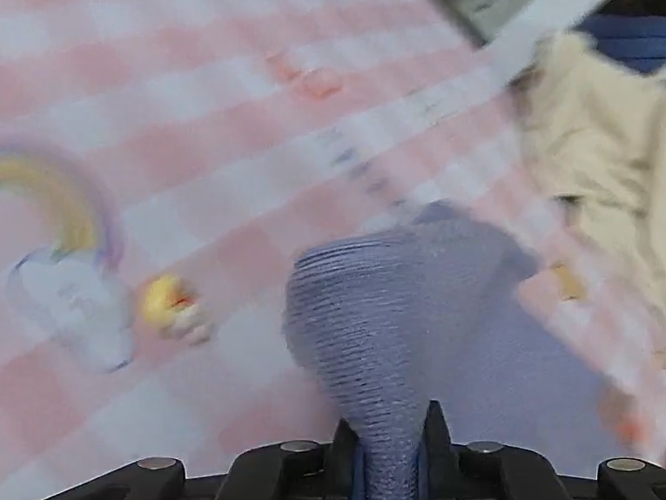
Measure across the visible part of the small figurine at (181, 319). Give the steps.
Actual size ~ 2.9 cm
Opposite edges: (146, 284), (203, 341)
Size in the image = sqrt((203 - 146)**2 + (341 - 284)**2) = 81 px
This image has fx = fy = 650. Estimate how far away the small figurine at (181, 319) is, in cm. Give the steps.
Depth = focal length * actual size / size in the image = 650 * 2.9 / 81 = 23.3 cm
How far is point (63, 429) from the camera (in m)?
0.168
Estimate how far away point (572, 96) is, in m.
0.478
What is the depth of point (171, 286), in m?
0.224
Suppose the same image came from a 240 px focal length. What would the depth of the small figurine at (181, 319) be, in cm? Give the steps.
Depth = focal length * actual size / size in the image = 240 * 2.9 / 81 = 8.6 cm
